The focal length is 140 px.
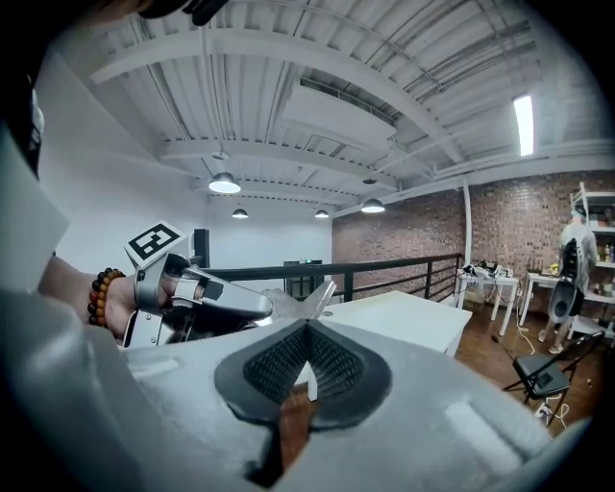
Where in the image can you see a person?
(575, 265)

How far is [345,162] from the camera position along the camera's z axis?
9.691ft

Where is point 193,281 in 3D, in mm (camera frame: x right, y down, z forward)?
(-123, 35, 129)

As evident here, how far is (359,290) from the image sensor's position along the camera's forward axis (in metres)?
1.194

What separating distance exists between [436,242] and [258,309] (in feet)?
13.187

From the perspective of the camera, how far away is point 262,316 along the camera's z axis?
5.57 inches

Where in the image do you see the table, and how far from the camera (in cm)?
(405,318), 66.0 cm

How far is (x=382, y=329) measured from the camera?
592 millimetres

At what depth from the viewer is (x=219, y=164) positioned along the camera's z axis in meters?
2.941

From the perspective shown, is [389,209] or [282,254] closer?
[389,209]

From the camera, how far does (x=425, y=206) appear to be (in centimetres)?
300.2

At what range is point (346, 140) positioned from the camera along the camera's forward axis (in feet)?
6.091

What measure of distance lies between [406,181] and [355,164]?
179.1 cm

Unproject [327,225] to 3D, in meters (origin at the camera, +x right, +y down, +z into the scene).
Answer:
(0.873, -1.119, 6.987)

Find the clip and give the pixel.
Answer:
(326,296)

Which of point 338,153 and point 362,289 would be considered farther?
point 338,153

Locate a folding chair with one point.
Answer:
[544,376]

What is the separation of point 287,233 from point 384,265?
5343 mm

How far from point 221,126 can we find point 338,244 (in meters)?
6.152

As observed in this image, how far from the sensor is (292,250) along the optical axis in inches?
252.25

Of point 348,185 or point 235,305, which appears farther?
point 348,185
